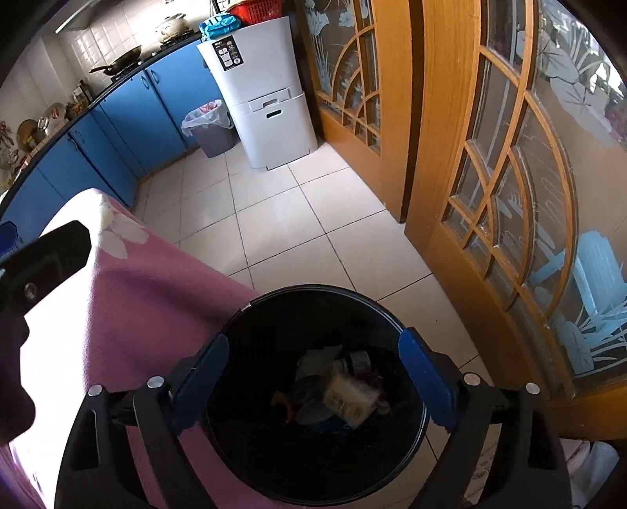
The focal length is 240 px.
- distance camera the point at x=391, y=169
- 66.3 cm
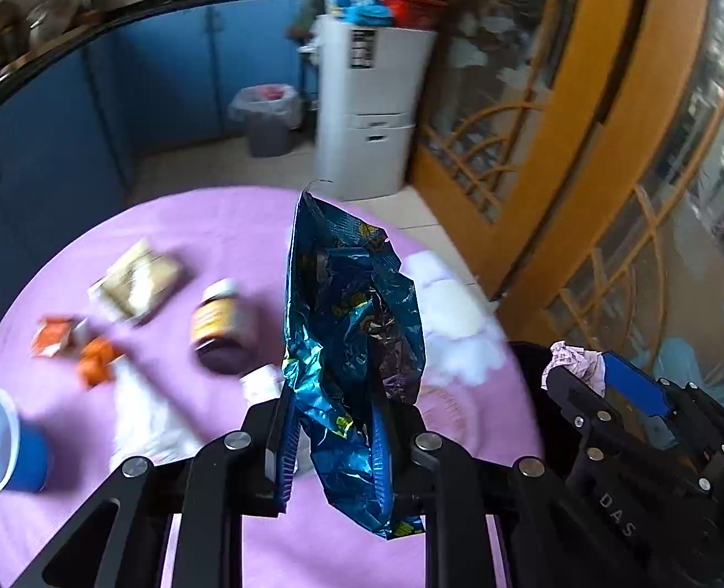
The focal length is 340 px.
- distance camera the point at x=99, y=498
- 4.5 cm
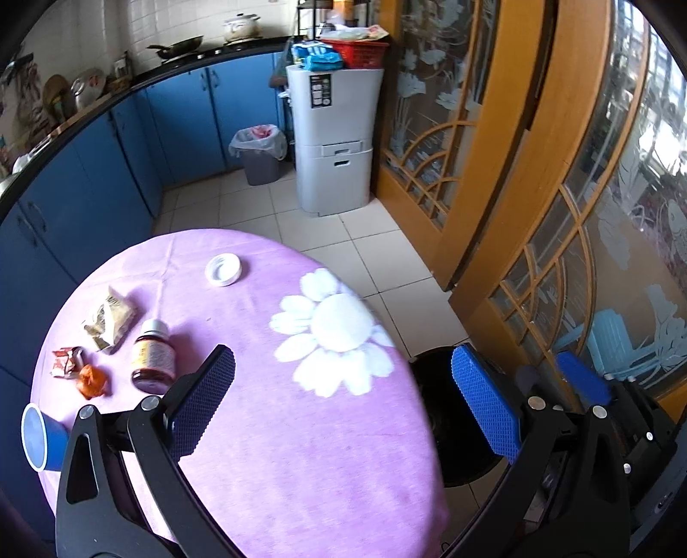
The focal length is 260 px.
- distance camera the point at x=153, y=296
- 26.1 cm
